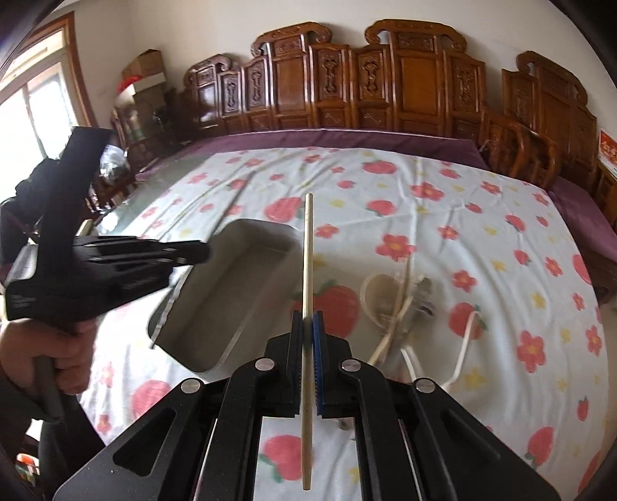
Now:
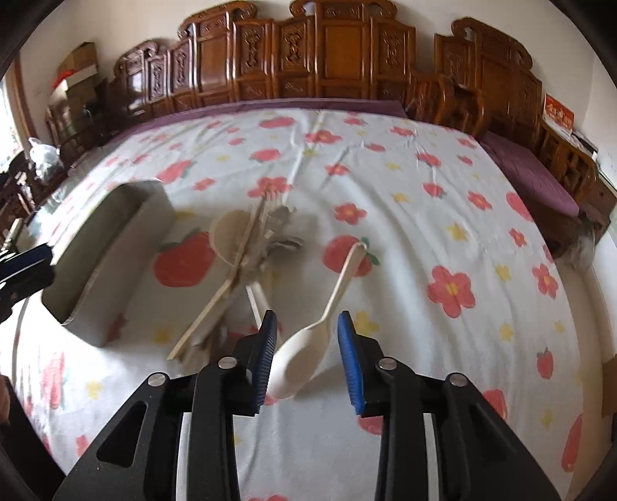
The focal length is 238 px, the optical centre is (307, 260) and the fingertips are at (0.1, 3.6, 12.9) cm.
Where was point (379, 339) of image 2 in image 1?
[485, 390]
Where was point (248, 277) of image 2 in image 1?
[401, 340]
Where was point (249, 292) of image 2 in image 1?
[405, 355]
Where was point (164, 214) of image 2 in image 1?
[300, 263]
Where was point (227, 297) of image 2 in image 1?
[384, 358]
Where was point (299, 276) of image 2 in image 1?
[431, 337]
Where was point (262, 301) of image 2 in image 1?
[416, 363]
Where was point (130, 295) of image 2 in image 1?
[265, 341]
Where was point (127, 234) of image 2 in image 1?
[273, 286]
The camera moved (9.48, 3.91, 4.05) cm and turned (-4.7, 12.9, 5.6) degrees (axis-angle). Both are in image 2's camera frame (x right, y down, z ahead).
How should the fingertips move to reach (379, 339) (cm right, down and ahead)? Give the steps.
Match in image 1: (485, 390)
Lens distortion: too large to triangulate
Depth by eye ≈ 17.1 cm
Right of the camera ≈ 5.6 cm
Down from the camera ≈ 6.2 cm
Offset = (right, down, depth) − fingertips = (5.6, 6.2, 17.1) − (0.1, 3.6, 12.9) = (5.5, 2.6, 4.2) cm
Is that point where the fingertips would close? no
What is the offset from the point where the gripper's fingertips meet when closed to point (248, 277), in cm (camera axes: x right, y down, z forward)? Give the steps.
Match in image 1: (401, 340)
Lens distortion: too large to triangulate
Depth by eye ≈ 19.1 cm
Right of the camera = (x − centre x) × depth / focal length = (248 − 307) × 19.1 / 238 = -4.7 cm
Down from the camera = (y − centre y) × depth / focal length = (277 − 260) × 19.1 / 238 = 1.4 cm
Offset = (right, down, depth) − fingertips = (-4.7, 1.4, 19.1) − (0.1, 3.6, 12.9) = (-4.8, -2.2, 6.2) cm
Is that point where the fingertips would close? no
